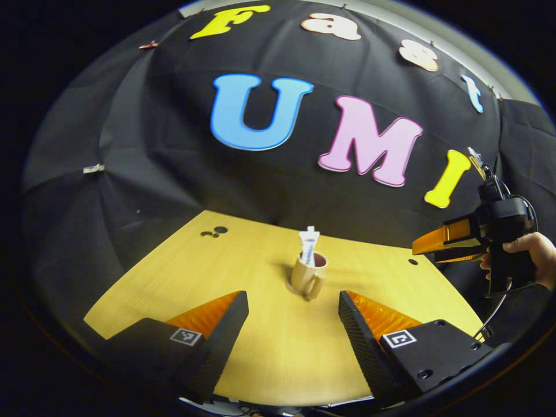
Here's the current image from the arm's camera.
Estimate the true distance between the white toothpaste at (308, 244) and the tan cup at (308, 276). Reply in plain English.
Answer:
3.7 in or so.
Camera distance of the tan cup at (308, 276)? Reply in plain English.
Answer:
That's 16.4 in.
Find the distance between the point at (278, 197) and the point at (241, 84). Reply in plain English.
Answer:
My estimate is 19.3 in.
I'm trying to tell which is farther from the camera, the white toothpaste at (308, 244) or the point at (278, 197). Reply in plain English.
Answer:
the point at (278, 197)
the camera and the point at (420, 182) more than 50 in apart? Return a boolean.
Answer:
False
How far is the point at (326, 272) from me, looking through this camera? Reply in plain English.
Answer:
I'd estimate 21.1 in.
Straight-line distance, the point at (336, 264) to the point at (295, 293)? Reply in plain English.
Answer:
Roughly 8.6 in.
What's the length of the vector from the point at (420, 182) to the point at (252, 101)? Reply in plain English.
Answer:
Around 28.4 in, point to point.
